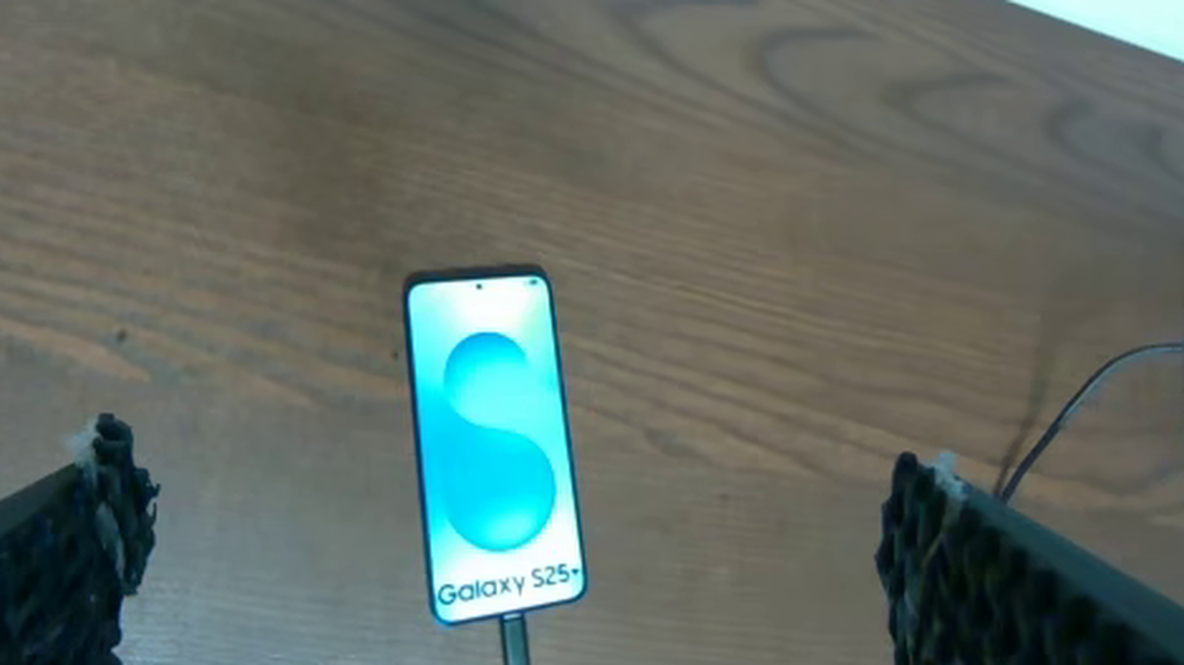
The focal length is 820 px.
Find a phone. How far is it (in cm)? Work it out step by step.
Location: (502, 532)
Edges: (480, 270), (509, 614)
Size in pixels = √((509 - 480)² + (614 - 270)²) = 345 px
True size ≈ 16.1 cm
Depth = focal length × true size / size in pixels = 820 × 16.1 / 345 = 38.3 cm
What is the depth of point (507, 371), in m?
0.40
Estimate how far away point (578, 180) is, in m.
0.45
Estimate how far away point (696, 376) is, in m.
0.44
